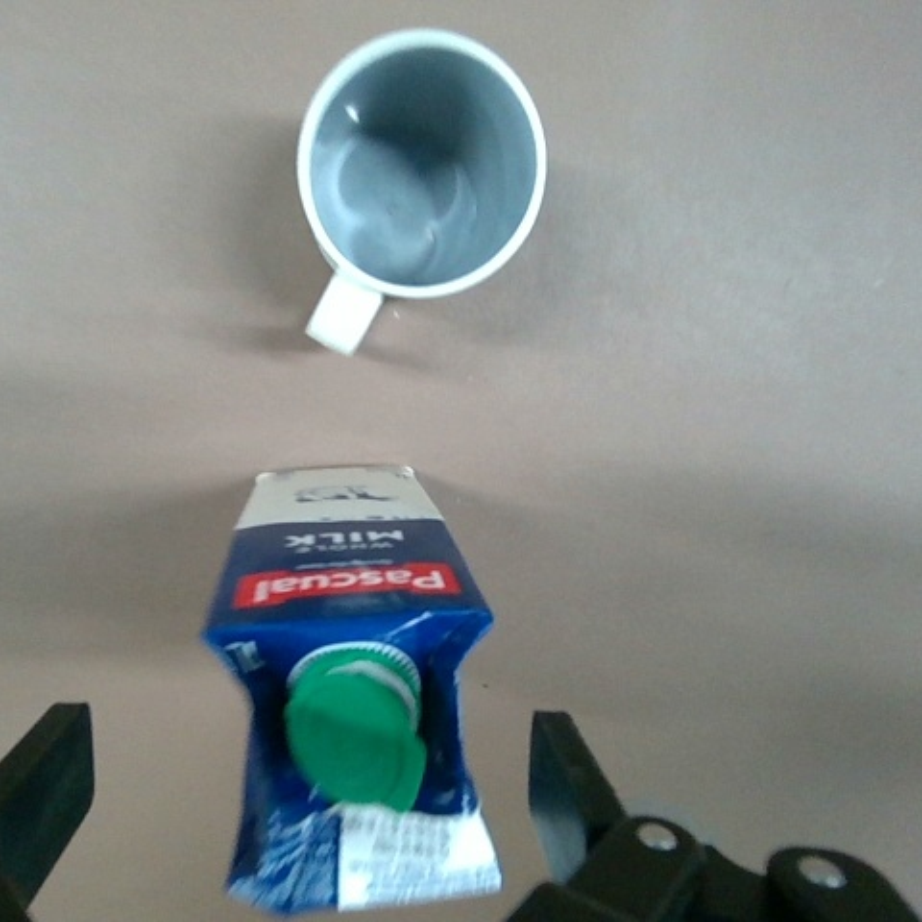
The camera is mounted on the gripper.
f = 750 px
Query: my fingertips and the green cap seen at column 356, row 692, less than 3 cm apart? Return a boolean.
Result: True
